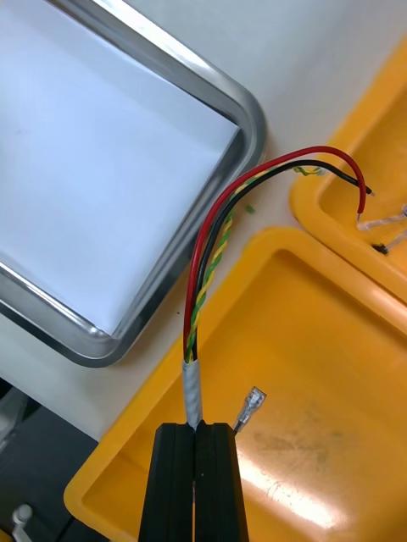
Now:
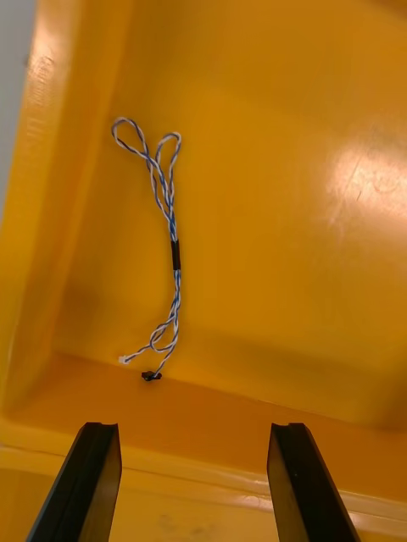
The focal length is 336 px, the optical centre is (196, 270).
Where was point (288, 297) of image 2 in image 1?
out of view
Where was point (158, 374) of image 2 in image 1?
[385, 249]
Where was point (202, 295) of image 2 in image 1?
out of view
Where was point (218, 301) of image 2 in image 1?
out of view
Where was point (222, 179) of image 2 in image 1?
out of view
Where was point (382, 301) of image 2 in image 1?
out of view
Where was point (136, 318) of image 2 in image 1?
[387, 190]
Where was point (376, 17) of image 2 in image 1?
out of view
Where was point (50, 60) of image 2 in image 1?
out of view
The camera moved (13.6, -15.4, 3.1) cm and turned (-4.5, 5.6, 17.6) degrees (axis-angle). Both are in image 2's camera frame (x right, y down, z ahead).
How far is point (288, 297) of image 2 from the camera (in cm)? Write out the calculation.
Same point in image 1: out of view, so can't triangulate
Depth ≈ 23.6 cm
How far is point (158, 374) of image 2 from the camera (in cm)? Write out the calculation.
Same point in image 1: (385, 249)
Lens distortion: small
Without the rotation = (385, 249) rotated by (4.5, -5.6, -17.6) degrees = (328, 175)
Parallax in y = 175 − 374 = -199 px
Pixels from centre = 175 − 270 = -95 px
Depth = (focal length × move down − pixels from centre × move ahead) ÷ parallax = (336 × (-15.4) − (-95) × 3.1) ÷ (-199) = (-5174.4 − (-294.5)) ÷ (-199) = -4879.9 ÷ (-199) = 24.5 cm
